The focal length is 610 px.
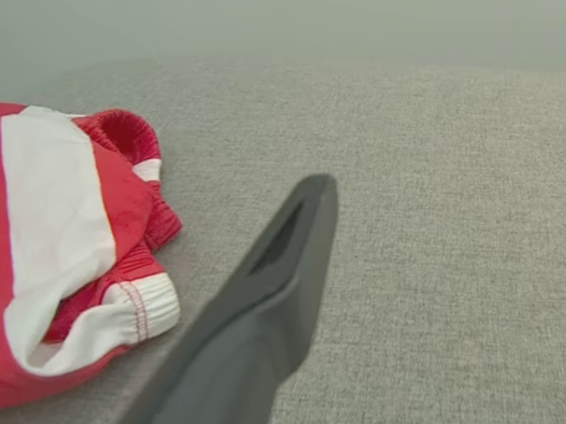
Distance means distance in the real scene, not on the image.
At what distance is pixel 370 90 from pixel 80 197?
212 millimetres

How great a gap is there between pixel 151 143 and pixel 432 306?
0.599ft

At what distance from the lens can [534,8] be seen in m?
0.67

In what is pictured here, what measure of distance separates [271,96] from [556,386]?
271 millimetres

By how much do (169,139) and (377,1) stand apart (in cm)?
44.3

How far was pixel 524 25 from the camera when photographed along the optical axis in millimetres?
688

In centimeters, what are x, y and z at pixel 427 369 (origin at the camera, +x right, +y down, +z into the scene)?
(5.3, 5.8, 22.1)

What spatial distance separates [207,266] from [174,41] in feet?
2.00

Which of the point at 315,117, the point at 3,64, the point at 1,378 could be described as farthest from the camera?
the point at 3,64

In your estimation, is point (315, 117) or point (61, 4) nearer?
point (315, 117)

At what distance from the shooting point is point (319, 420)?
0.21 meters

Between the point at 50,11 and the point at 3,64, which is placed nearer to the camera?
the point at 50,11

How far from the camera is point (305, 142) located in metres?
0.36

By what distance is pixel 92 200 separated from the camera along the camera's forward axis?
0.881 ft

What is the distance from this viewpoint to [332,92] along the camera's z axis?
41.3 cm

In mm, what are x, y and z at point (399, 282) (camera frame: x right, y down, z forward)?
(49, 30, 255)

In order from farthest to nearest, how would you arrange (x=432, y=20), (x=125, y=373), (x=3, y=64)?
(x=3, y=64)
(x=432, y=20)
(x=125, y=373)

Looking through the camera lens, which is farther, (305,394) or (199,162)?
(199,162)

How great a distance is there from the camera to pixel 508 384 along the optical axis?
0.693 ft

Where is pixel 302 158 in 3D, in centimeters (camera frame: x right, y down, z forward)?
(1.2, -2.9, 34.0)

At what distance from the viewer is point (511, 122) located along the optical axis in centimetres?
35.1

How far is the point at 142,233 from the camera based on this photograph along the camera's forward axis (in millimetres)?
265

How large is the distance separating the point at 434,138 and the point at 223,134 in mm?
125
